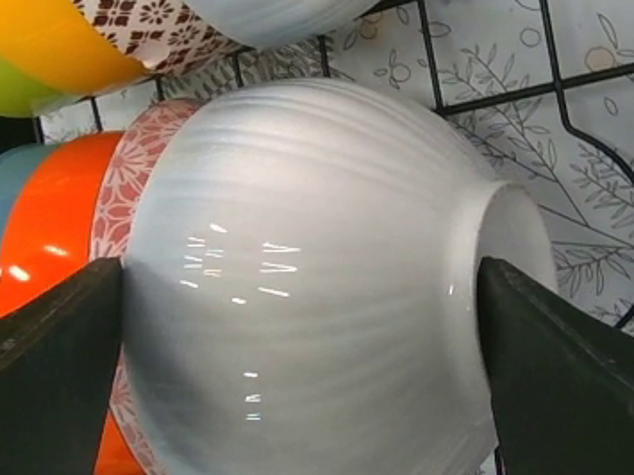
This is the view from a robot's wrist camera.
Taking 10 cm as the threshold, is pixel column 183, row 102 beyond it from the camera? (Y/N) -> Y
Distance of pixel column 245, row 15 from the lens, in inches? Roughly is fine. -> Estimated at 6 in.
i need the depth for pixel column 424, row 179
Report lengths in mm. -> The depth is 142 mm.
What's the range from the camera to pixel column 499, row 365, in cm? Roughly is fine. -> It's roughly 13 cm from the lens.
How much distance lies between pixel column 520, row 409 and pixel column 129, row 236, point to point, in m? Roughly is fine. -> roughly 0.08 m
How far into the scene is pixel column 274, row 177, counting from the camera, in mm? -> Estimated at 137 mm.
